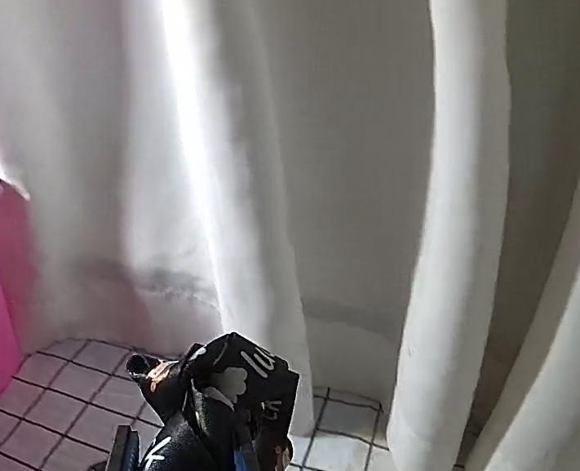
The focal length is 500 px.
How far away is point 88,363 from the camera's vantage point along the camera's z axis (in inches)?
16.80

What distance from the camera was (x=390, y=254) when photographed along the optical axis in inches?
13.32

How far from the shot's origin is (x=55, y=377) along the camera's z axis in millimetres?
407

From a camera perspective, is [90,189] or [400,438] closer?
[400,438]

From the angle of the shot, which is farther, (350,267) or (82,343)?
(82,343)

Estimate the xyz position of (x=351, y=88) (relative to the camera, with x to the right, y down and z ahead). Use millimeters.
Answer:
(37, -82, 273)

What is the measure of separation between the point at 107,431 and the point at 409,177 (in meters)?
0.295

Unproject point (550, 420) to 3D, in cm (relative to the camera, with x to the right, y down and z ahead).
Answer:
(15.7, 9.6, 25.1)

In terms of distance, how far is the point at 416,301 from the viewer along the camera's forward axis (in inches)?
11.21

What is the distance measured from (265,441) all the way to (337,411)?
29.7cm

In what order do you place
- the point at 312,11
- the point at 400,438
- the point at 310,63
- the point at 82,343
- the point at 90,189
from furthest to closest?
1. the point at 82,343
2. the point at 90,189
3. the point at 400,438
4. the point at 310,63
5. the point at 312,11

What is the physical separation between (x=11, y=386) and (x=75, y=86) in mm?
275

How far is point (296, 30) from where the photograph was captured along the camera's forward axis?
0.262 m

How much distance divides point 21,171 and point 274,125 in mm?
216

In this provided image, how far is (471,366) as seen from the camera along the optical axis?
0.267 m

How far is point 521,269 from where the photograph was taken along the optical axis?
318 millimetres

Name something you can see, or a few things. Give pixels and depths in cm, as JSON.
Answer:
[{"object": "black bow", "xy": [219, 418], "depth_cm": 11.3}]

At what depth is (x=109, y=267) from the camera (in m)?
0.423
